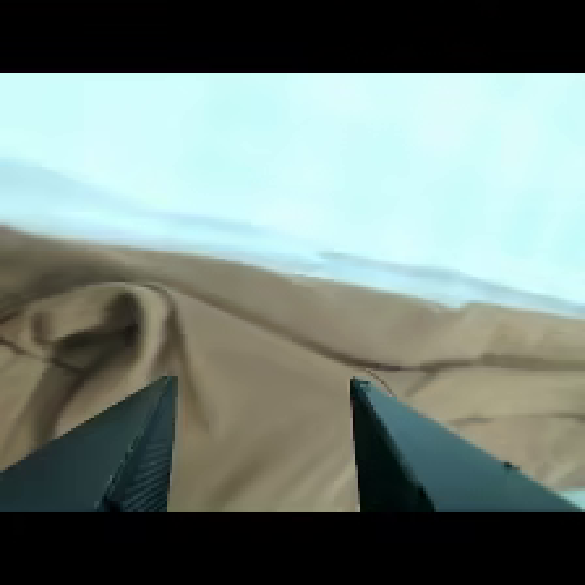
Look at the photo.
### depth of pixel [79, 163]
~20.2 cm

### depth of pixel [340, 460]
~35.4 cm

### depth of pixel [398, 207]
~31.1 cm

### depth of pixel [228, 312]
~26.9 cm

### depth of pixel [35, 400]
~22.3 cm

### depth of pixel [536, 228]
~40.5 cm

